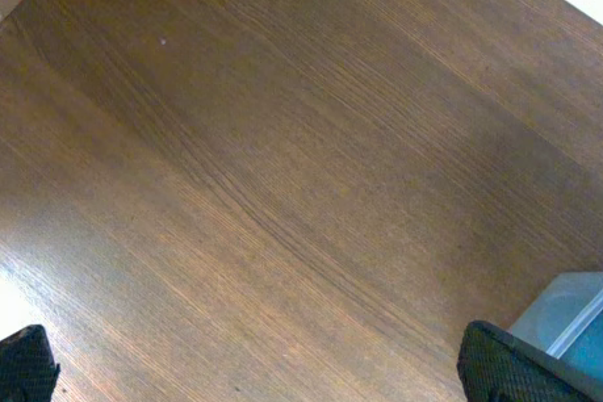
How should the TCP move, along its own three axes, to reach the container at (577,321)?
Right by 9.2 inches / down by 5.8 inches / forward by 6.7 inches

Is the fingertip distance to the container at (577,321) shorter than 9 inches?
No

